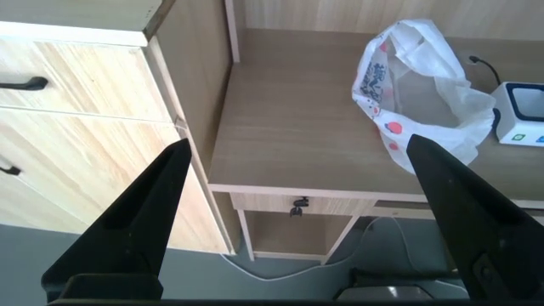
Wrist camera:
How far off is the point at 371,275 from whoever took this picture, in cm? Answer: 108.2 cm
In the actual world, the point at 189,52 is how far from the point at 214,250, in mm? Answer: 771 mm
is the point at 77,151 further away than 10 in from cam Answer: yes
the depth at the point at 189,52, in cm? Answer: 43.0 cm
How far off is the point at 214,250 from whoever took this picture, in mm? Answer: 1017 mm
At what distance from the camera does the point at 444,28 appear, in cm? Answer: 71.7 cm
